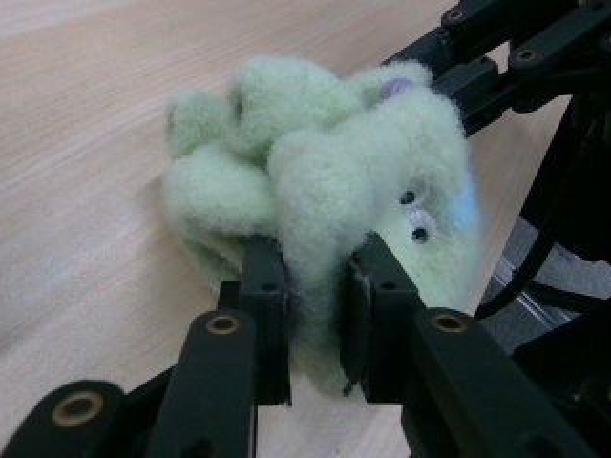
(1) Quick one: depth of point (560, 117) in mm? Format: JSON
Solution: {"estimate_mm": 316}
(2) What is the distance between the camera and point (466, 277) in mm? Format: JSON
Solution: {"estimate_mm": 103}
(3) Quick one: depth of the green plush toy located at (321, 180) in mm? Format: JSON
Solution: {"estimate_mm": 81}
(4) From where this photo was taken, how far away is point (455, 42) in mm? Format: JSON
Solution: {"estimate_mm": 160}
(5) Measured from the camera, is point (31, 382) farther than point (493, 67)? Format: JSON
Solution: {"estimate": false}
